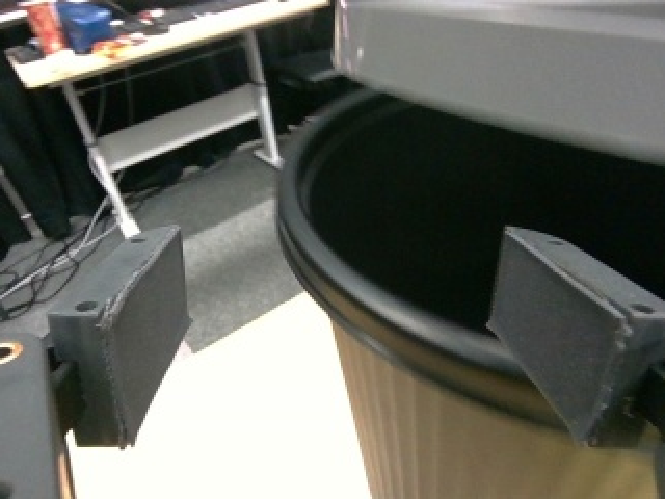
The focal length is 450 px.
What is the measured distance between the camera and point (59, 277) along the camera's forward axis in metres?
1.66

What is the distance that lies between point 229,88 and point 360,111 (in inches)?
78.91

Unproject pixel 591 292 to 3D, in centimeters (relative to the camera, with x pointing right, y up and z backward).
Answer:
(3.8, -0.6, -6.9)

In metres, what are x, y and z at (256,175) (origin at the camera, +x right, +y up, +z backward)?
(-0.365, 0.351, -2.134)

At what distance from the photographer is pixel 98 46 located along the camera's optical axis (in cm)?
127.9

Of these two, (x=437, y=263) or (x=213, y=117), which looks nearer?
(x=437, y=263)

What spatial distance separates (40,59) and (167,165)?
34.58 inches

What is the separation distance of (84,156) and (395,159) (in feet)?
6.36

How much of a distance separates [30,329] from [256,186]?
106.7 cm

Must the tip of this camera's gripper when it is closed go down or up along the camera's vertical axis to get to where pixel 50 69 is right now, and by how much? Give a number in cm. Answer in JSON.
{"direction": "up", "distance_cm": 50.7}

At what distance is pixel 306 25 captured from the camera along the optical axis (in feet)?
7.03

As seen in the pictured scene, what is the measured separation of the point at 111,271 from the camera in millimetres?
80

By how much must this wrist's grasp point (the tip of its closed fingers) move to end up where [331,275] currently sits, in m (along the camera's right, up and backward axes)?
(-0.003, 0.000, -0.027)

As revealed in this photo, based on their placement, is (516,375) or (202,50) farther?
(202,50)

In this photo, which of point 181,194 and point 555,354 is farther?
point 181,194

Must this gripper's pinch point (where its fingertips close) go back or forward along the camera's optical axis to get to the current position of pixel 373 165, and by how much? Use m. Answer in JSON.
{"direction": "forward", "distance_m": 0.153}

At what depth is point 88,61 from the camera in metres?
1.23

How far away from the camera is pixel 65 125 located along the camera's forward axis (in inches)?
68.65

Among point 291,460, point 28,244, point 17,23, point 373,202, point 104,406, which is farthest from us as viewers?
point 28,244

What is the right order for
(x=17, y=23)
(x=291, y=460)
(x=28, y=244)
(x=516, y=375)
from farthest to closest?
(x=28, y=244)
(x=17, y=23)
(x=291, y=460)
(x=516, y=375)

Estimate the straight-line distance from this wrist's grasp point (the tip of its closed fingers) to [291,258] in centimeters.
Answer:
4.9

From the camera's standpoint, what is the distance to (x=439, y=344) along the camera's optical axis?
12.0 cm

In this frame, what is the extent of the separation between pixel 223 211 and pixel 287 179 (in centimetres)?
179.8

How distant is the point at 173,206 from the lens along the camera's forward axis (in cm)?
199.4

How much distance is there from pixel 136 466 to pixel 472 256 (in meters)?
0.33

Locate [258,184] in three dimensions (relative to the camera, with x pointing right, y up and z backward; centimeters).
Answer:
(-34.5, 30.3, -207.5)

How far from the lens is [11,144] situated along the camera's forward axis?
5.330 ft
